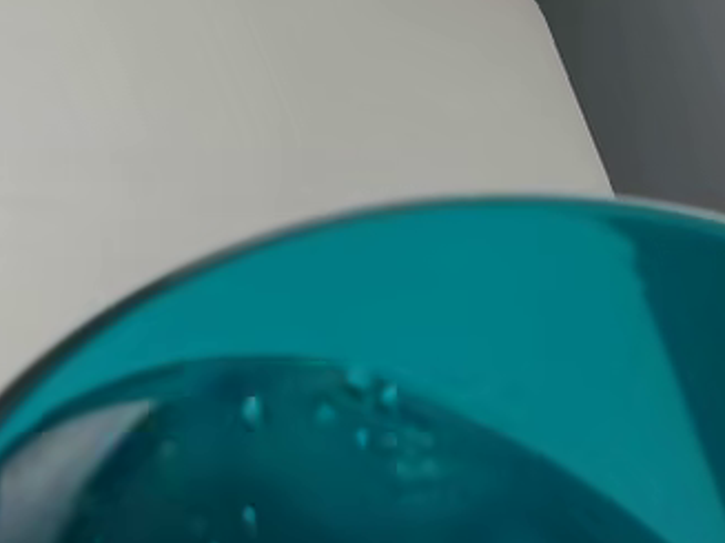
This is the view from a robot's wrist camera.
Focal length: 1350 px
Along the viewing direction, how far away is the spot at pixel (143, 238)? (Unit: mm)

338

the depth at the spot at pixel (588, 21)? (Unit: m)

0.689

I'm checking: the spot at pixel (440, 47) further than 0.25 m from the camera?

yes

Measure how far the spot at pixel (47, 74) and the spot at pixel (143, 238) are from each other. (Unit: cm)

5.7

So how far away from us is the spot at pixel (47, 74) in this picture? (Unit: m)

0.363

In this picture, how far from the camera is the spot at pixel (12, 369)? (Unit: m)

0.288

